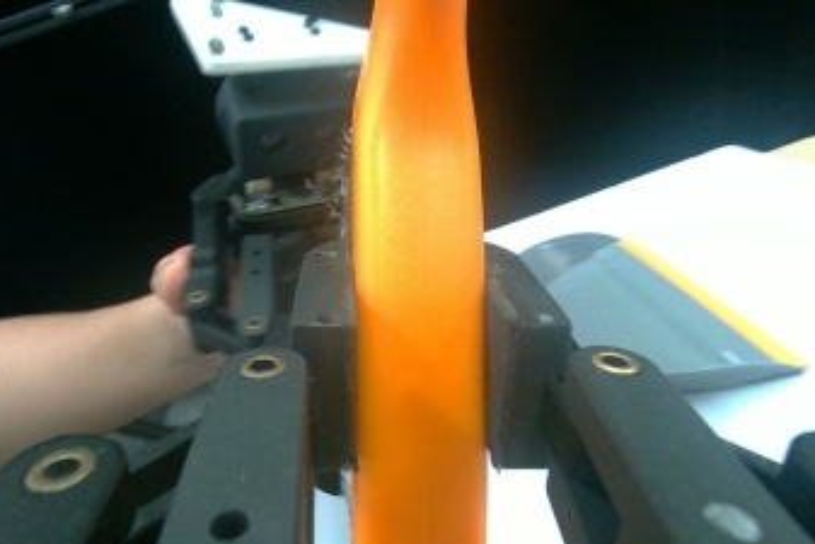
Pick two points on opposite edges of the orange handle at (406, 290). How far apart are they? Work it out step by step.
Physical size ≈ 2.1 cm
Opposite edges: (356, 290), (482, 290)
Size in the image = 482 - 356 = 126 px
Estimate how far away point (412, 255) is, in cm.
7.8
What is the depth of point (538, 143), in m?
1.00
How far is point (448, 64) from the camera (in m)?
0.08
